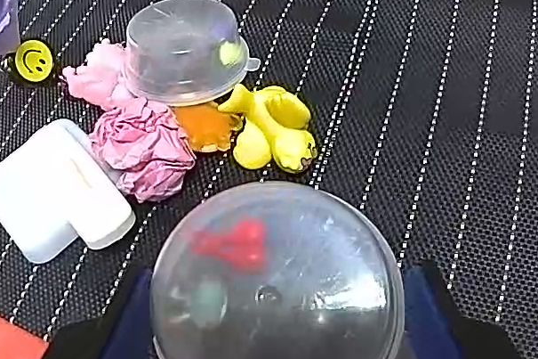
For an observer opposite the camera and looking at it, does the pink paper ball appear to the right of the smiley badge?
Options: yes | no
no
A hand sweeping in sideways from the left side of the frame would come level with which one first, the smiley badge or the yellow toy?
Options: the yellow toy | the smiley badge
the smiley badge
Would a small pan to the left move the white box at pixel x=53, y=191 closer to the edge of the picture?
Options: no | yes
no
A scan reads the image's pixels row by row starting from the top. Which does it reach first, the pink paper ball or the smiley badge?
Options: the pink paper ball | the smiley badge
the smiley badge
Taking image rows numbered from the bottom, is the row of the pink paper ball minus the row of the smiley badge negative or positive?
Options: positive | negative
negative
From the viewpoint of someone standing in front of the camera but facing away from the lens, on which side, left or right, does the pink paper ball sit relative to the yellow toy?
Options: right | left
left
